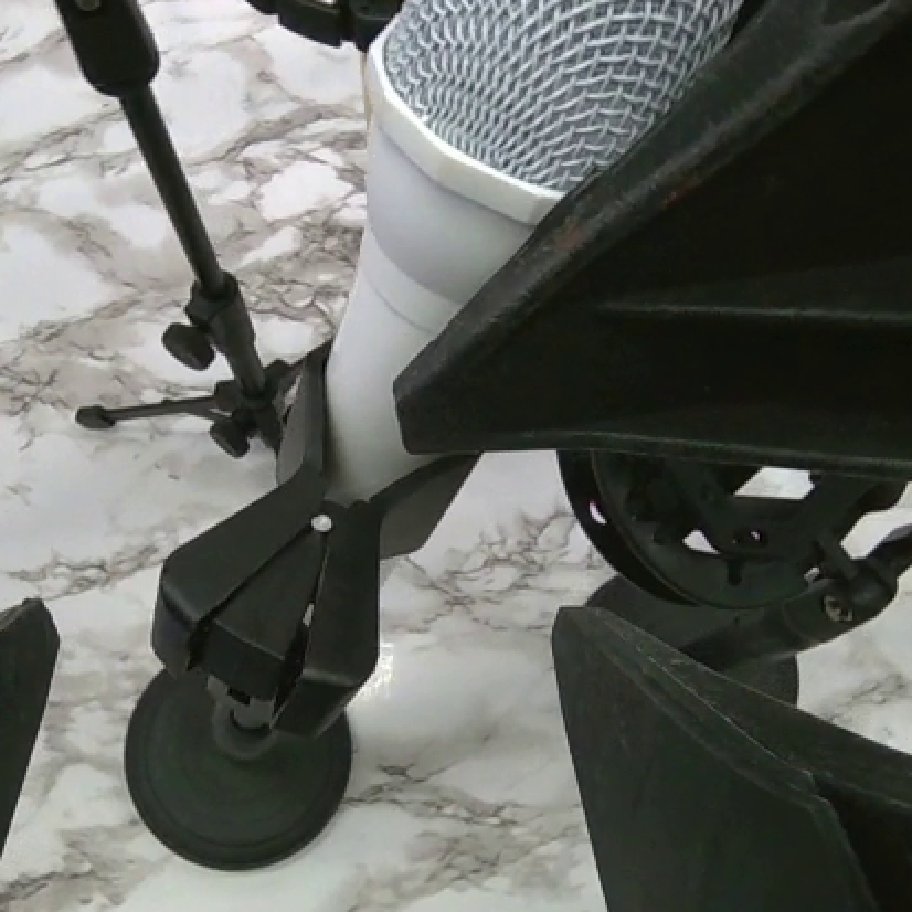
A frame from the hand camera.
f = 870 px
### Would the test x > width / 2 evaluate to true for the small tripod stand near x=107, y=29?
No.

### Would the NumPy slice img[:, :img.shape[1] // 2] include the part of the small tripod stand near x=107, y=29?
Yes.

